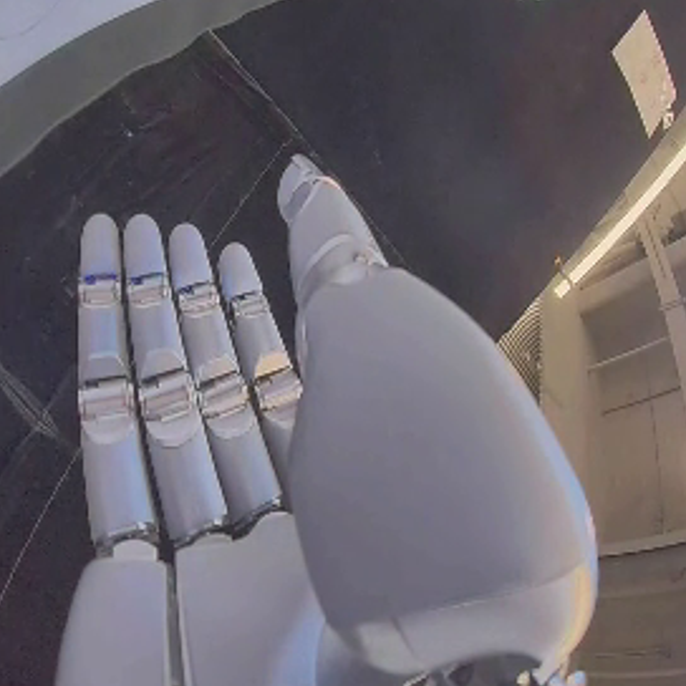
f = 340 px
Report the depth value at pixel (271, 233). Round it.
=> The camera is 83 centimetres from pixel (271, 233).
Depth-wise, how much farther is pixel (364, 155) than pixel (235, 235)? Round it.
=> Estimated 13 centimetres.
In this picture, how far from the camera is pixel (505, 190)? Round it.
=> The camera is 91 centimetres from pixel (505, 190).
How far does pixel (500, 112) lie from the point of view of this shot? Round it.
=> Somewhere near 81 centimetres.
